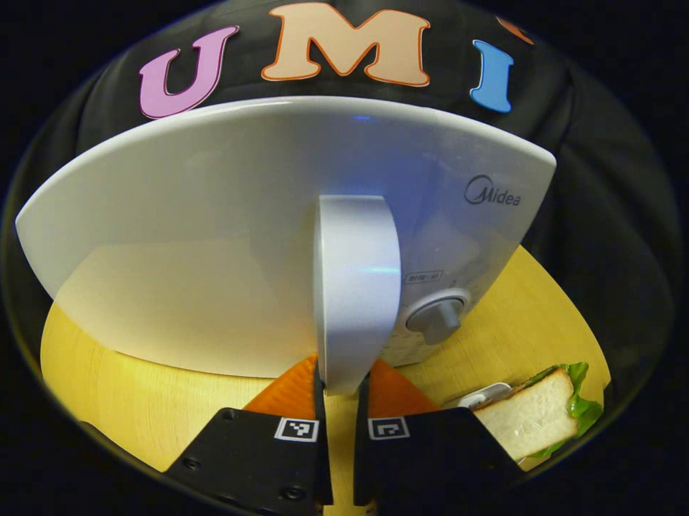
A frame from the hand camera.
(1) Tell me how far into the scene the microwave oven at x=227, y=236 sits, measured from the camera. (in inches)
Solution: 3.0 in
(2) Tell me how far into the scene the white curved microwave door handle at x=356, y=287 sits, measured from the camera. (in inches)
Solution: 2.3 in
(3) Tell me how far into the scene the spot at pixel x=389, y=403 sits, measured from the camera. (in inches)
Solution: 3.3 in
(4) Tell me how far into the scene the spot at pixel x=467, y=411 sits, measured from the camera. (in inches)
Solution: 2.5 in
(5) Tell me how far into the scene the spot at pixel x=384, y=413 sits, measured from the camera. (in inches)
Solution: 2.9 in
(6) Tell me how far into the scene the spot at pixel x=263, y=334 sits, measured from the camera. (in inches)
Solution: 4.9 in
